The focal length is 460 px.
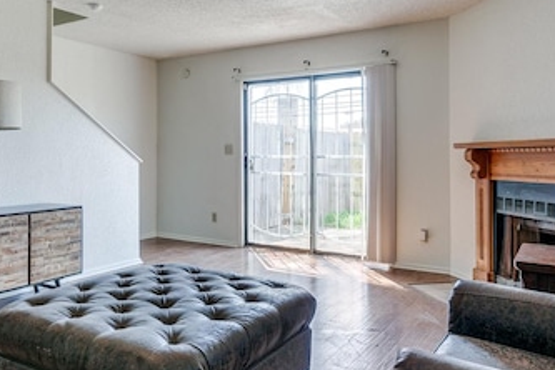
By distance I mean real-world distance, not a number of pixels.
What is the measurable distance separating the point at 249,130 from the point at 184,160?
101 cm

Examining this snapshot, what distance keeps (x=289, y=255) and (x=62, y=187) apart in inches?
98.4

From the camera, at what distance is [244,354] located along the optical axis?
1.73 metres

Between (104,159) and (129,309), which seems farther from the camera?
(104,159)

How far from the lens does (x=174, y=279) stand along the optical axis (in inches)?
91.5

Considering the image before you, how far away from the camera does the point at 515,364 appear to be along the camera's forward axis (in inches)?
63.3

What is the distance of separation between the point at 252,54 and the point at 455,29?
2292 mm

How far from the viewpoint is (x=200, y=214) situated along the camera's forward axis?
5974mm

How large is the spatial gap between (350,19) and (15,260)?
3.52 m

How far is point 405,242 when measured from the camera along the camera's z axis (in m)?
4.78

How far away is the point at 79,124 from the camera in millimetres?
4043

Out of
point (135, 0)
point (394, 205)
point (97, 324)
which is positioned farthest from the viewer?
point (394, 205)

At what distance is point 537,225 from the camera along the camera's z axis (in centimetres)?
365

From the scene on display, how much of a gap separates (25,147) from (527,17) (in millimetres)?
4050

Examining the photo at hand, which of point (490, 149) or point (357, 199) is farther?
point (357, 199)

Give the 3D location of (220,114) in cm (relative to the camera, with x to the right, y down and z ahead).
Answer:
(-72, -90, 571)

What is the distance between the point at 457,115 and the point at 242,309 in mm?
3231

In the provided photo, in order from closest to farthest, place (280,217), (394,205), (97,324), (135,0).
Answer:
(97,324) → (135,0) → (394,205) → (280,217)

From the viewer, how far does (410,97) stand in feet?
15.1

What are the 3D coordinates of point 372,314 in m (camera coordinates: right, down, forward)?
(0.66, 0.89, 3.40)

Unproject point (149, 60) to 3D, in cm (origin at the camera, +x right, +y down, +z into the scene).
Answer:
(-173, -168, 600)

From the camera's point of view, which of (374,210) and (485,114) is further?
(374,210)

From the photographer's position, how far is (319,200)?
5340 mm
